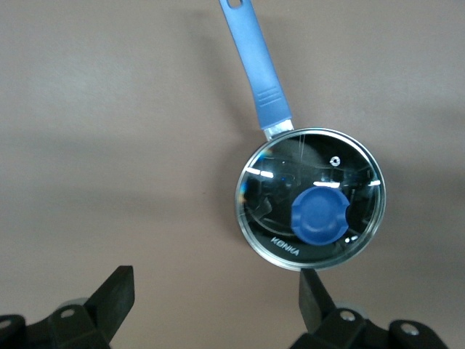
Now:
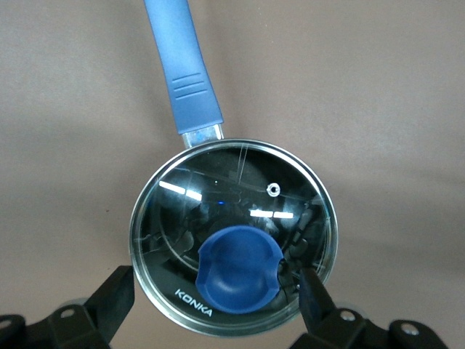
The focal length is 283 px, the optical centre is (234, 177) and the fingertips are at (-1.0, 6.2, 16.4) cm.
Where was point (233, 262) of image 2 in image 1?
[314, 211]
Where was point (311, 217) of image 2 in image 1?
[363, 180]
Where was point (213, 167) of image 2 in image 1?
[280, 151]
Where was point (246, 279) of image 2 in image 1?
[325, 221]
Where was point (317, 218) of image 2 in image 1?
[368, 181]
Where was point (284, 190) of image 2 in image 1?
[342, 161]
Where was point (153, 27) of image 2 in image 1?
[243, 60]
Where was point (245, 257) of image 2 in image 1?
[323, 207]
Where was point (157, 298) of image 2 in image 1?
[257, 247]
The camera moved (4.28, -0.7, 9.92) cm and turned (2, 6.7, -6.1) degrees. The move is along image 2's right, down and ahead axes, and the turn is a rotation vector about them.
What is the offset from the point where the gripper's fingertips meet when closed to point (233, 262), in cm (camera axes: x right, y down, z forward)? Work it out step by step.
Same point in image 1: (314, 211)
Lens distortion: small
Corrected for the turn = (314, 211) rotated by (-2, -6.7, 6.1) degrees = (275, 227)
Shift in x = 275 - 233 = 42 px
Pixels from centre = 275 - 234 = 41 px
Depth = (focal length × move right - pixels from centre × move ahead) / shift = (283 × 4.28 - 41 × 9.92) / 42 = (1211.24 - 406.72) / 42 = 804.52 / 42 = 19.2 cm
Right of the camera = (x - centre x) × depth / focal length = (233 - 234) × 19.2 / 283 = -0.1 cm
Down from the camera = (y - centre y) × depth / focal length = (262 - 177) × 19.2 / 283 = 5.8 cm
Offset = (right, down, depth) - fingertips = (-0.1, 5.8, 19.2) - (-1.0, 6.2, 16.4) = (0.9, -0.4, 2.8) cm
Is that point where the fingertips would close? no
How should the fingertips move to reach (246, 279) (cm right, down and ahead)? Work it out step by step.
Same point in image 1: (325, 221)
Lens distortion: small
Corrected for the turn = (325, 221) rotated by (-2, -6.7, 6.1) degrees = (285, 237)
Shift in y = 237 - 279 = -42 px
Pixels from centre = 237 - 177 = 60 px
Depth = (focal length × move down - pixels from centre × move ahead) / shift = (283 × (-0.7) - 60 × 9.92) / (-42) = (-198.1 - 595.2) / (-42) = -793.3 / (-42) = 18.9 cm
Right of the camera = (x - centre x) × depth / focal length = (246 - 234) × 18.9 / 283 = 0.8 cm
Down from the camera = (y - centre y) × depth / focal length = (279 - 177) × 18.9 / 283 = 6.8 cm
Offset = (right, down, depth) - fingertips = (0.8, 6.8, 18.9) - (-1.0, 6.2, 16.4) = (1.8, 0.6, 2.5) cm
Is that point where the fingertips would close? no
